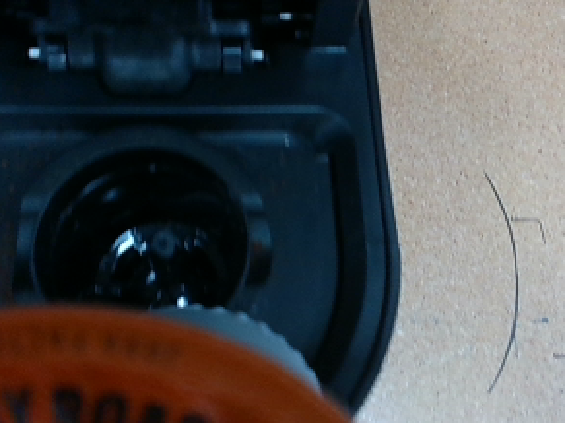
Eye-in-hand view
- true distance the spot at (66, 154) to the round empty pod holder at (146, 245): 0.043 m
- spatial distance the spot at (556, 84) to the spot at (422, 175): 0.145 m
- the spot at (560, 259) distance from viewpoint: 0.434 m
- depth order the spot at (385, 181) vs the round empty pod holder at (146, 245) - farther: the round empty pod holder at (146, 245)
- the spot at (422, 175) depth: 0.447 m
- distance to the spot at (503, 315) minus distance to the spot at (66, 154): 0.274 m
